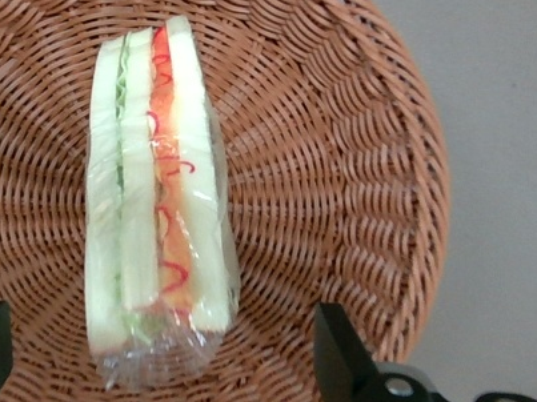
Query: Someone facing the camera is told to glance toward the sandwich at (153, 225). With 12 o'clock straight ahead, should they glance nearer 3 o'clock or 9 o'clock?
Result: 3 o'clock
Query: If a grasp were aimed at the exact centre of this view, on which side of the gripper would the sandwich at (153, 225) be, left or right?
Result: left
